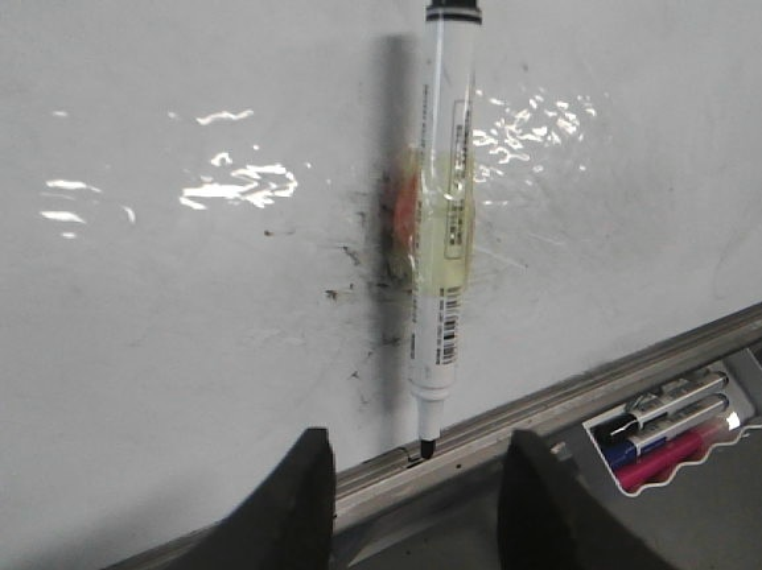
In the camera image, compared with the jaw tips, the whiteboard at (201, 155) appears higher.
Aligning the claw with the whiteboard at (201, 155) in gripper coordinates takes 5.6 centimetres to the left and 4.5 centimetres up.
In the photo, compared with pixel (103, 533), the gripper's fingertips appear higher.
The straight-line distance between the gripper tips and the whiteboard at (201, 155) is 10.2 centimetres.
